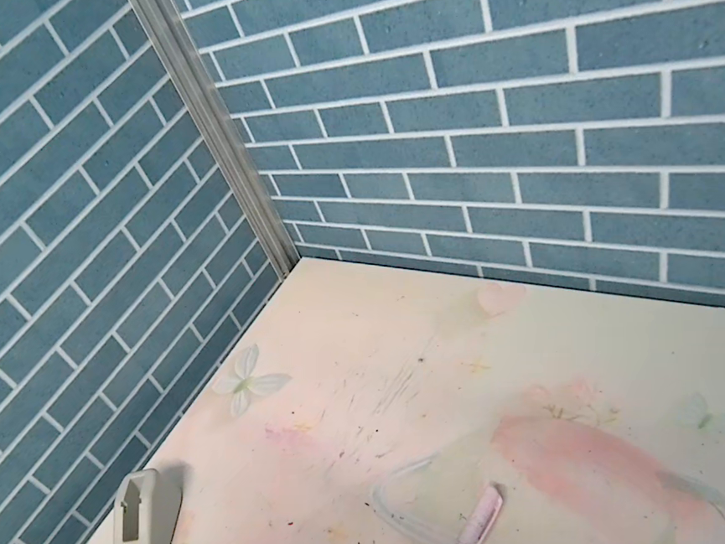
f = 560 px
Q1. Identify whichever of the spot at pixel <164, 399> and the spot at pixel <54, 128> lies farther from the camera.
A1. spot at pixel <164, 399>

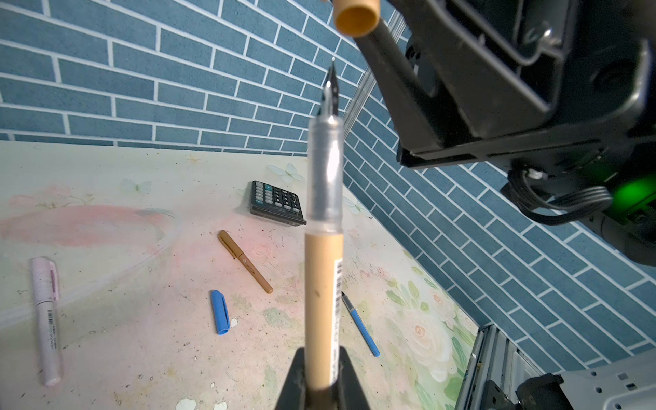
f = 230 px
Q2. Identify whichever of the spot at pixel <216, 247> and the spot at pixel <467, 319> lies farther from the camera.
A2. spot at pixel <467, 319>

